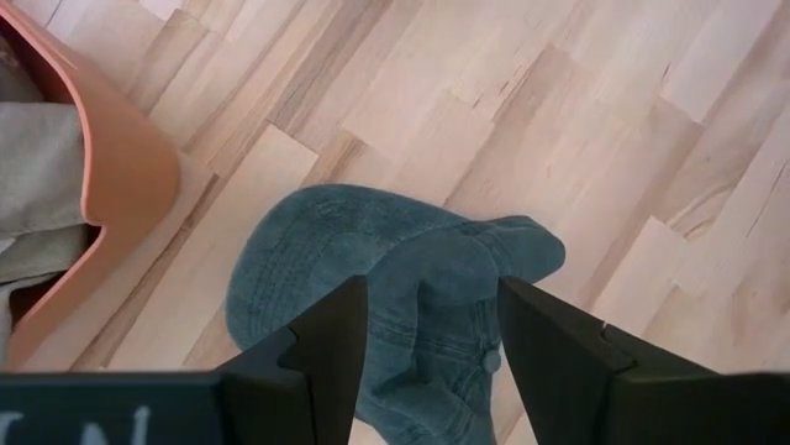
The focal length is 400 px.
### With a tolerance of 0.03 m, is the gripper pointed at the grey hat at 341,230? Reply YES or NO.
NO

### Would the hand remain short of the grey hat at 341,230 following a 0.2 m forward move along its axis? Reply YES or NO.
NO

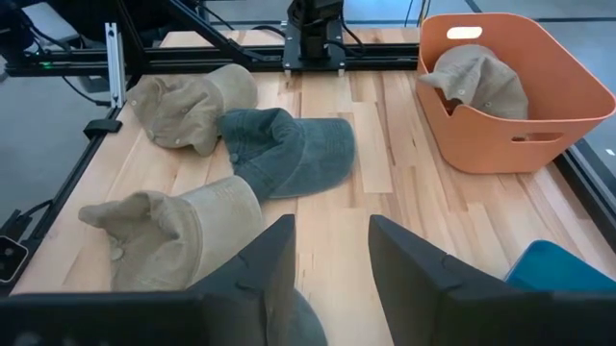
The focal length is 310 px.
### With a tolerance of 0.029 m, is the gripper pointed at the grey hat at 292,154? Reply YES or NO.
NO

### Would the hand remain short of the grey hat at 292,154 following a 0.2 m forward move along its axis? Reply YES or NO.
YES

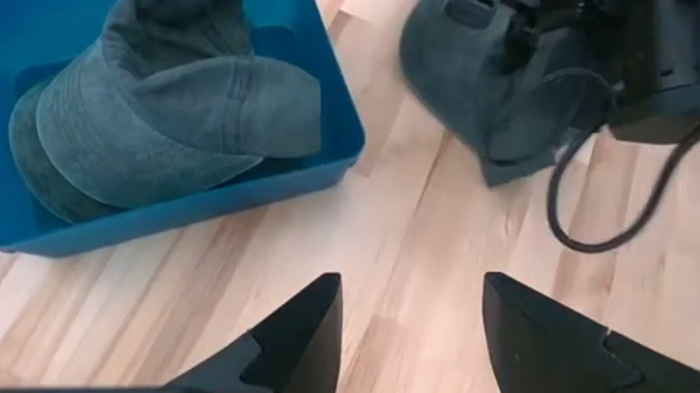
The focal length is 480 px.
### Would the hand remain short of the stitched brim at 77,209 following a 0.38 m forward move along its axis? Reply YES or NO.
NO

